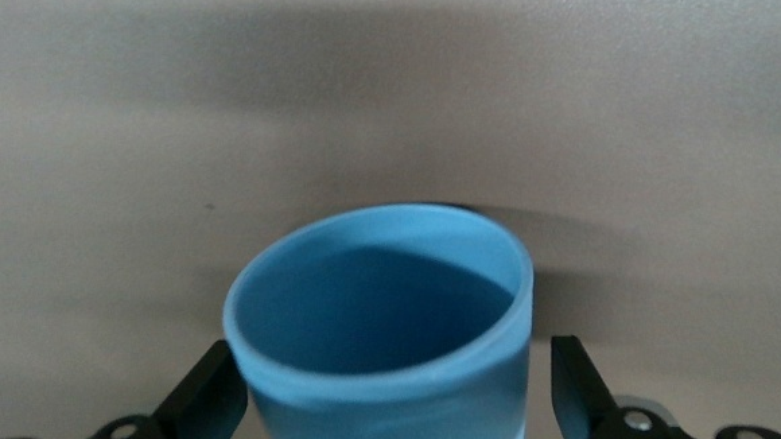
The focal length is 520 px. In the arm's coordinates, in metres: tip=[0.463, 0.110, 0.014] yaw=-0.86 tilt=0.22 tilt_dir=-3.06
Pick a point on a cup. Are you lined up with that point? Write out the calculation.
Cup: at (385, 354)
Spot straight below the gripper: (406, 326)
Gap right in the image ≈ -0.008 m
Gap up in the image ≈ -0.011 m
Image right, in the arm's axes = (cos(yaw), sin(yaw)) = (cos(-0.86), sin(-0.86)) = (0.652, -0.758)
Image up, in the arm's axes = (-sin(yaw), cos(yaw)) = (0.758, 0.652)
Move = gap right × image right + gap up × image up = -0.008 × (0.652, -0.758) + (-0.011) × (0.758, 0.652) = (-0.014, -0.001) m
New position = tip + move = (0.463, 0.110) + (-0.014, -0.001) = (0.449, 0.109) m
Distance to move = √((-0.014)² + (-0.001)²) = 0.014 m
Lined up (within 0.02 m)? 0.014 < 0.02, so yes
